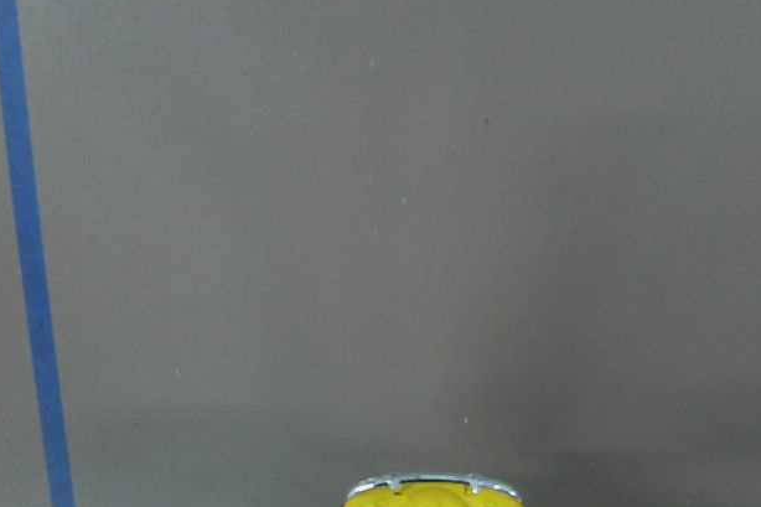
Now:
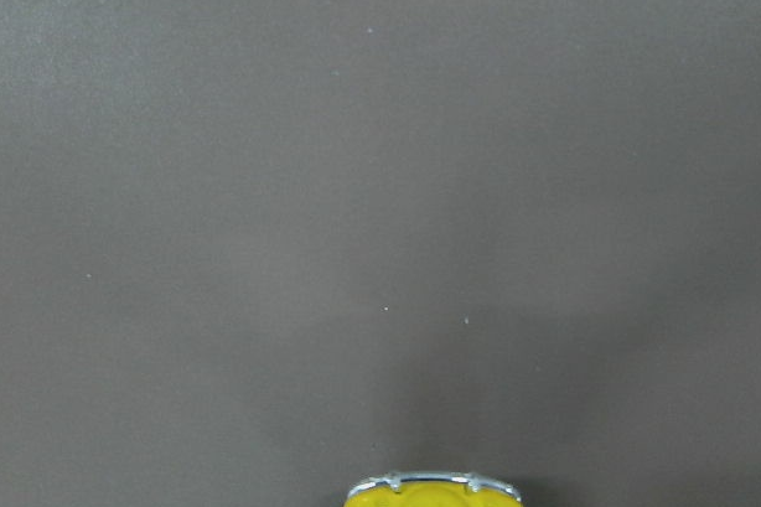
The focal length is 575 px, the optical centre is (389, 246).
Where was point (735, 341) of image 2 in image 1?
[675, 404]
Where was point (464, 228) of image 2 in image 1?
[463, 308]
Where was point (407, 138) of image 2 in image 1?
[419, 233]
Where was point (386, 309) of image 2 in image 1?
[396, 370]
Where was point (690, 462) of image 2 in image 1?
[631, 494]
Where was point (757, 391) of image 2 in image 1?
[689, 443]
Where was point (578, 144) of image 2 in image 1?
[561, 244]
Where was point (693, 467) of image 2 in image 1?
[633, 498]
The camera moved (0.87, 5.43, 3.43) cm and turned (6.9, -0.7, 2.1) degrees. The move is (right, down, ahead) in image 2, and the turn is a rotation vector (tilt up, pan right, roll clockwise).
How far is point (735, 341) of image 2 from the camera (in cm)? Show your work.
Match in image 1: (675, 404)
Lens distortion: small
Without the rotation = (675, 404) rotated by (-6.9, 0.7, -2.1) degrees = (703, 471)
Shift in y = 471 - 341 = 130 px
Pixels from centre = 471 - 246 = 225 px
Depth = (focal length * move down - pixels from centre * move ahead) / shift = (575 * 5.43 - 225 * 3.43) / 130 = (3122.25 - 771.75) / 130 = 2350.5 / 130 = 18.1 cm
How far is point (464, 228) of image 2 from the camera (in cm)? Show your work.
Match in image 1: (463, 308)
Lens distortion: small
Without the rotation = (463, 308) rotated by (-6.9, 0.7, -2.1) degrees = (475, 376)
Shift in y = 376 - 228 = 148 px
Pixels from centre = 376 - 246 = 130 px
Depth = (focal length * move down - pixels from centre * move ahead) / shift = (575 * 5.43 - 130 * 3.43) / 148 = (3122.25 - 445.9) / 148 = 2676.35 / 148 = 18.1 cm
